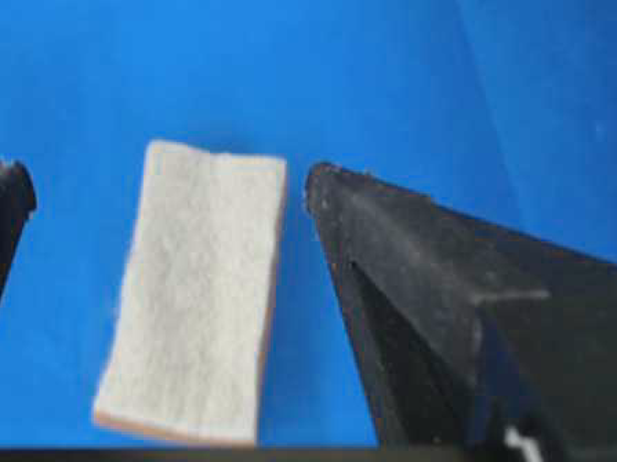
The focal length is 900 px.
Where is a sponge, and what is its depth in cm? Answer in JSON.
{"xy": [182, 373], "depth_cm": 31.4}
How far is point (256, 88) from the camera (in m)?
0.389
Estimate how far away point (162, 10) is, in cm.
40.5
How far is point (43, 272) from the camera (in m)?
0.355
